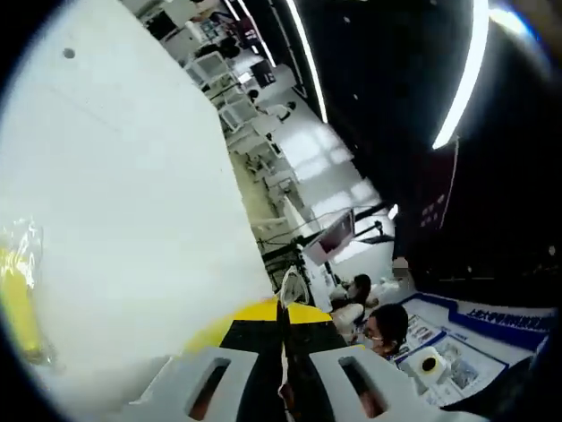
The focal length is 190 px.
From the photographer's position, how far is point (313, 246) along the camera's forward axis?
26.44 inches

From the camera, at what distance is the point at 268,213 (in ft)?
14.100

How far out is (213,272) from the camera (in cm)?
32.1

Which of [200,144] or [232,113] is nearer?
[200,144]

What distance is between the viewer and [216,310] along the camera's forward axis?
272mm

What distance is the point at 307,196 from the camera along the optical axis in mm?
4726

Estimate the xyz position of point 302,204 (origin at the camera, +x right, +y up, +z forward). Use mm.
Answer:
(519, 155, 4677)

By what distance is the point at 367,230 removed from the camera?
5.122 feet

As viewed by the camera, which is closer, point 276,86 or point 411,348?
point 411,348

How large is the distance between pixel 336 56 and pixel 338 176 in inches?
117.03

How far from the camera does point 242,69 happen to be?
193.02 inches

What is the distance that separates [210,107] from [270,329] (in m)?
0.975

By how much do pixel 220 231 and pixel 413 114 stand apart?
2.833 m

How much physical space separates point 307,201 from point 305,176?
66.1 cm

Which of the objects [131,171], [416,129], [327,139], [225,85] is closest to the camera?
[131,171]

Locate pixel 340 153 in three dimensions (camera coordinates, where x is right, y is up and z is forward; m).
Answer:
(1.638, 1.583, 4.892)

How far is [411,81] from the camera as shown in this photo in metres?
1.551

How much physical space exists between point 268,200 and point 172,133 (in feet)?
14.652

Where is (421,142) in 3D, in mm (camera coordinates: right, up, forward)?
(2035, 991, 2053)

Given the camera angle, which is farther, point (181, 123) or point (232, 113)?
point (232, 113)

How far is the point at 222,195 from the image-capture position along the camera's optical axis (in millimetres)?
520

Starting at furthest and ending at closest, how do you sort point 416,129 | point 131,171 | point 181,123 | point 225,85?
point 225,85 > point 416,129 > point 181,123 > point 131,171

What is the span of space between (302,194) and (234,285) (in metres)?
4.488
